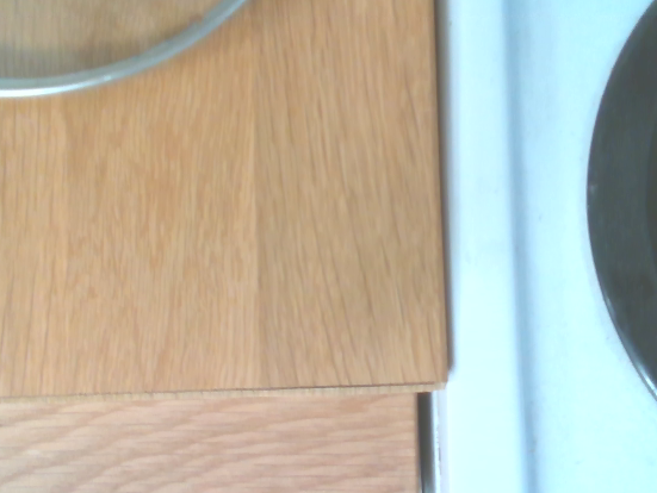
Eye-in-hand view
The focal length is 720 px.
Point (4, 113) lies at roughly 0.202 m from the camera.
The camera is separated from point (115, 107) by 0.202 m.
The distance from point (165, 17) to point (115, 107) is 0.029 m.
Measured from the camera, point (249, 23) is 0.203 m away.
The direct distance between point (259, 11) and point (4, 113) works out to 0.077 m.
